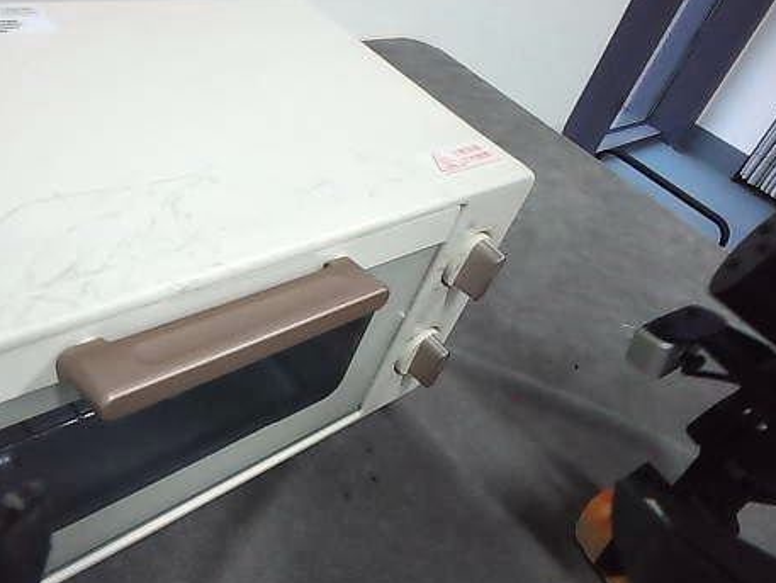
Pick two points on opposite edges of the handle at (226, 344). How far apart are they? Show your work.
Real span ≈ 2.4 cm
Edge pixels: (215, 308), (235, 369)
Span in the image = √((235 − 215)² + (369 − 308)²) = 64 px
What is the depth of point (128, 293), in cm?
25.5
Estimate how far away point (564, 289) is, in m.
0.75
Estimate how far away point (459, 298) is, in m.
0.46
